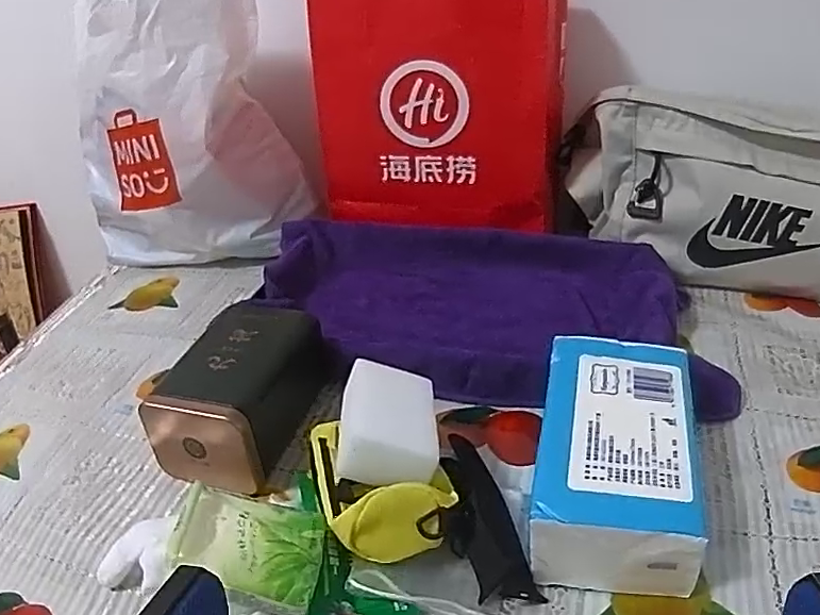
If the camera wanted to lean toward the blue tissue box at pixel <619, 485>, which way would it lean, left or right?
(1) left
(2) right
2
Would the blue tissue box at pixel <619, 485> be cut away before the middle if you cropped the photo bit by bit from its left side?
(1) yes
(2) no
2
